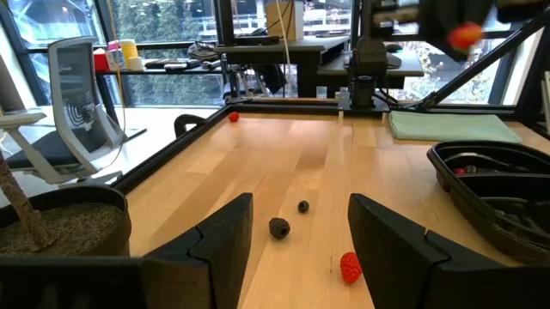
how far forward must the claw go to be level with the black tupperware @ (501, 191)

23.6 centimetres.

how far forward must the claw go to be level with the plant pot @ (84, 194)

14.1 centimetres.

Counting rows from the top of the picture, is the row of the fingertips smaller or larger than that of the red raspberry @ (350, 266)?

Smaller.

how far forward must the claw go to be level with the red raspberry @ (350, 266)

13.0 centimetres.

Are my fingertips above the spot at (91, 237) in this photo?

Yes.

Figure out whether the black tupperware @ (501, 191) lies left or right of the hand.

Right.

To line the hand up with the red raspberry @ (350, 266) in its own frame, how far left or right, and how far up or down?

6.3 centimetres right / 14.4 centimetres down.

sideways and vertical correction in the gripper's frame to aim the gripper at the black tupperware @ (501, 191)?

29.0 centimetres right / 11.4 centimetres down.

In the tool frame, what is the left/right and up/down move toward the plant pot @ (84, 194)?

19.7 centimetres left / 6.9 centimetres down.

